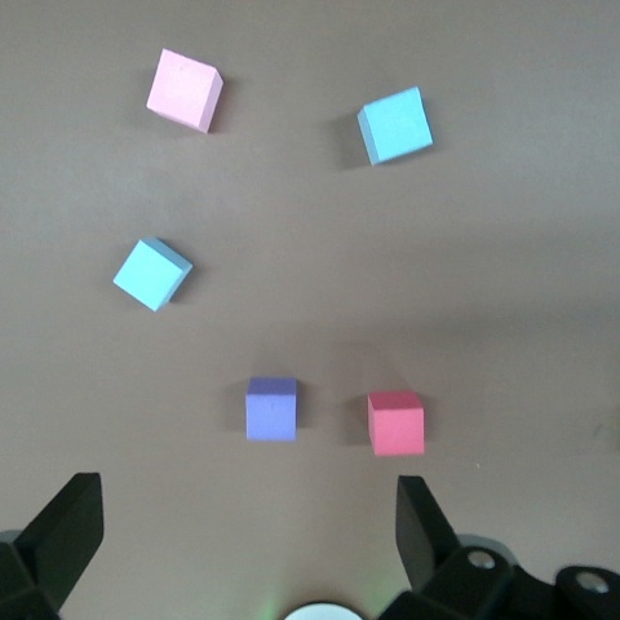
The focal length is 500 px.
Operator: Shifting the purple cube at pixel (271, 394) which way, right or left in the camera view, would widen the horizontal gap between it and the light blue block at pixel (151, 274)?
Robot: right
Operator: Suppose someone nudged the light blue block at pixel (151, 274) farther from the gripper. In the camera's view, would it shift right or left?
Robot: left
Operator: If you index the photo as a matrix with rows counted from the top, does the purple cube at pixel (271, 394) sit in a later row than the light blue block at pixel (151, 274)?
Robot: yes
